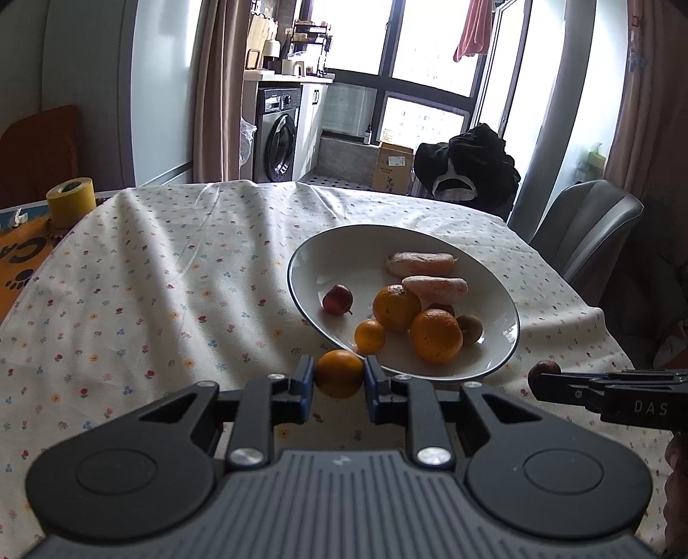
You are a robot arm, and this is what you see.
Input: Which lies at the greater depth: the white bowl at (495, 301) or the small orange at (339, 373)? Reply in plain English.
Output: I think the white bowl.
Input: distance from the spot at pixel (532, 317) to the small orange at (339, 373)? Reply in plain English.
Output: The distance is about 28.4 centimeters.
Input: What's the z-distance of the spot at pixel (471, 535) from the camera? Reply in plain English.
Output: Looks like 3.6 centimeters.
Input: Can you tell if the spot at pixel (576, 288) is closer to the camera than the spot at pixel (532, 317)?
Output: No
